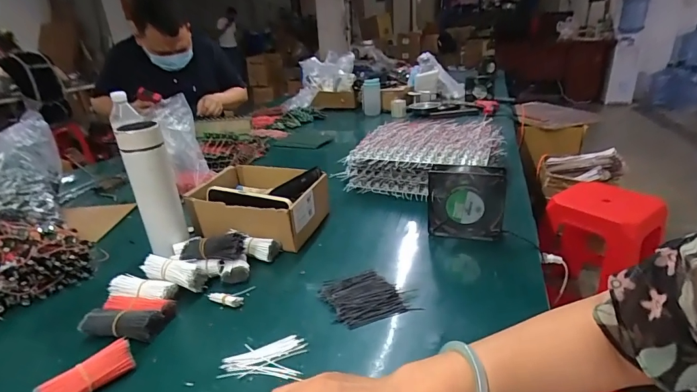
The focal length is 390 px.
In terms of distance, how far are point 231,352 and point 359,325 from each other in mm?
157

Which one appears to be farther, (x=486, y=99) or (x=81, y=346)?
(x=486, y=99)

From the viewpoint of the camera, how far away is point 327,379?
32.2 centimetres

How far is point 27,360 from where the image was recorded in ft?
1.533

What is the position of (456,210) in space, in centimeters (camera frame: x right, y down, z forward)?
(17.9, 2.4, 63.9)

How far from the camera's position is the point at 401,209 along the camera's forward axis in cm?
78.5

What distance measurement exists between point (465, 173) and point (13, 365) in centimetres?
65.1

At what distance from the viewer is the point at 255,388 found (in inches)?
16.15

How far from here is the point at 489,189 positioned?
1.990ft

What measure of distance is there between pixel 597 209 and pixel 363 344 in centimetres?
113.0

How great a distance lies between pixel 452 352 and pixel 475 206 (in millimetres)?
321

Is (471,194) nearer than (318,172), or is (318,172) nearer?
(471,194)

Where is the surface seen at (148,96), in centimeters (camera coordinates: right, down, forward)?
(-70.9, -35.4, 136.7)

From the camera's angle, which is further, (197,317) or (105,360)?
(197,317)

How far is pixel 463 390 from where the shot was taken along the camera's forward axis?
0.318m

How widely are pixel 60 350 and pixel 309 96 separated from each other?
4.482 ft

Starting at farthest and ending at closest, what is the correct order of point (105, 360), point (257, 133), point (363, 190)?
point (257, 133) > point (363, 190) > point (105, 360)

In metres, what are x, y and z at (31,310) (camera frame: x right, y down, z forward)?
(-0.454, 0.164, 0.551)

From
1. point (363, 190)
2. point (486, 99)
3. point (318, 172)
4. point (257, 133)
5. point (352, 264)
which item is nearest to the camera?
point (352, 264)

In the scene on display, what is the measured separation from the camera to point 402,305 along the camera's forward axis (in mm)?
513

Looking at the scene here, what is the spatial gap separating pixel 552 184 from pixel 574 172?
95 mm

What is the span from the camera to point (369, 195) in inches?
32.86

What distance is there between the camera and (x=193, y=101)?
1541mm
